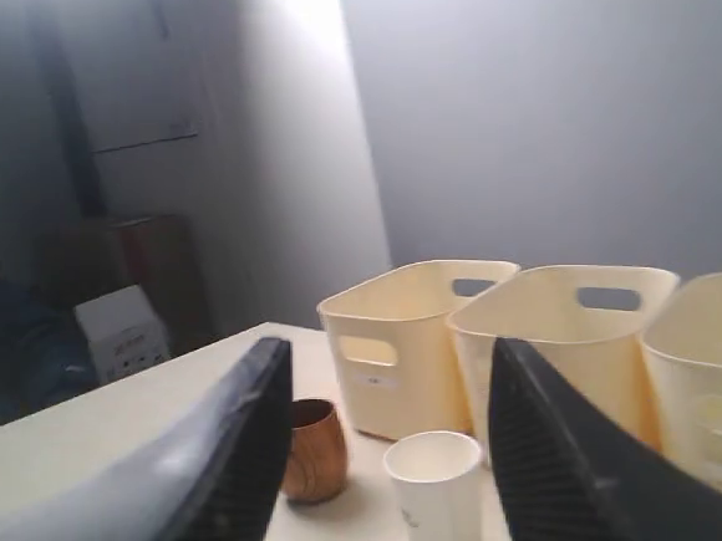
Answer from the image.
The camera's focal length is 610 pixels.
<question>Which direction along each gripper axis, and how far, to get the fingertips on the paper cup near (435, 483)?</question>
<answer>1.2 in to the right, then 9.9 in down, then 9.3 in forward</answer>
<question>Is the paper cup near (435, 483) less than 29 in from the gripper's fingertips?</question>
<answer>yes</answer>
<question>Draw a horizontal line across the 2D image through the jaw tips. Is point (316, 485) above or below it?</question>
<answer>below</answer>
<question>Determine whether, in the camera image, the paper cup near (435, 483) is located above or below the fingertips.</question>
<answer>below</answer>
